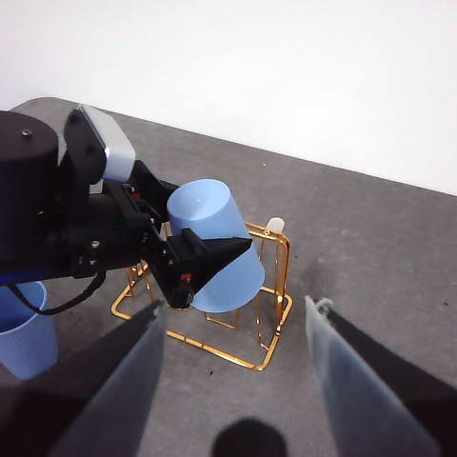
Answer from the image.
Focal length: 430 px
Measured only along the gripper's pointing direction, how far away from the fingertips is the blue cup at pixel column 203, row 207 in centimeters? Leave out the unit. 20.3
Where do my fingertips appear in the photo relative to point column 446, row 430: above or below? above
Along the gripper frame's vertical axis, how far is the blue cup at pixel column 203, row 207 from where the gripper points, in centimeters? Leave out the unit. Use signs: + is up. -3.1
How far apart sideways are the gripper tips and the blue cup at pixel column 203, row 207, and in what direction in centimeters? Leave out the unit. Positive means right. -3.1
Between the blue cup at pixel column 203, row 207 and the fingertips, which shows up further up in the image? the blue cup at pixel column 203, row 207
